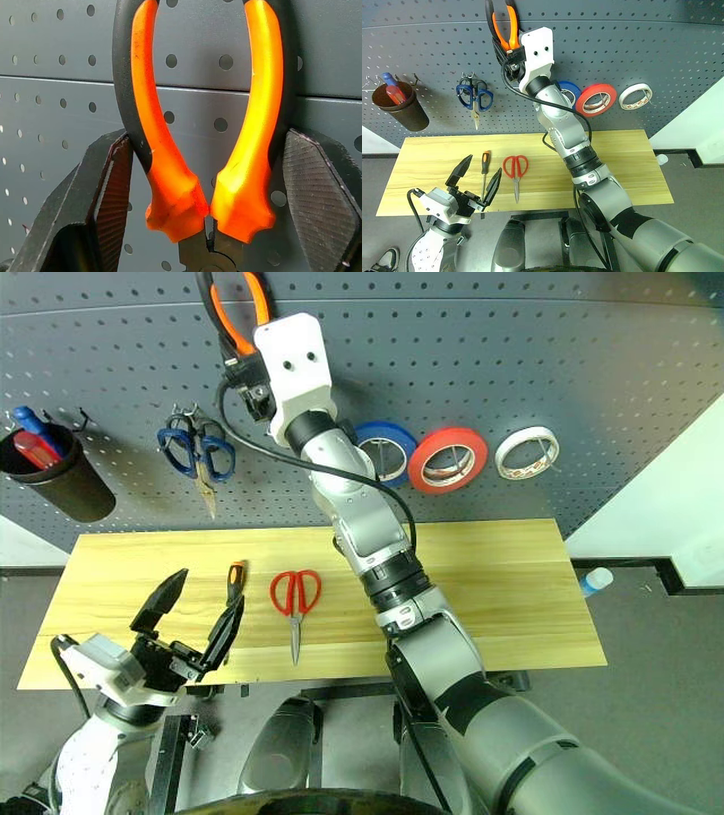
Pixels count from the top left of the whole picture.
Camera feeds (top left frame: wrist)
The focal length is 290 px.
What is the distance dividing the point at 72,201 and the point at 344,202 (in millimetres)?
59

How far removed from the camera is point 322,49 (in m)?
0.098

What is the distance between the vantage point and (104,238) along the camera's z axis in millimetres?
67

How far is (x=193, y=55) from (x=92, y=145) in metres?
0.063

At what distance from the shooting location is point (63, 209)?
0.063 m

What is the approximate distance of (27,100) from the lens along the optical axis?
191 millimetres

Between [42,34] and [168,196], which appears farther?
[42,34]

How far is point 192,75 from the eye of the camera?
12.5cm

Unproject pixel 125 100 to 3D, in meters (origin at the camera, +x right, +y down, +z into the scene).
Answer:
(-0.016, -0.010, 0.085)

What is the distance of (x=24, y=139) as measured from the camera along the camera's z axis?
0.203 meters

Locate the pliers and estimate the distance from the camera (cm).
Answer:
(249, 127), 8.8 cm

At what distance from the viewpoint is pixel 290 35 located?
0.275ft

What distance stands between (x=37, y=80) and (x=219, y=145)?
0.416ft

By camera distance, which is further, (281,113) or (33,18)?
(33,18)

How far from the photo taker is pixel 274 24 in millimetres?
82

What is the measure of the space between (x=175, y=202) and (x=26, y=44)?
154 mm

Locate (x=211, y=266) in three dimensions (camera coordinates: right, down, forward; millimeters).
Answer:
(10, 42, 98)

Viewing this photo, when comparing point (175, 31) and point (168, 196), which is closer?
point (168, 196)
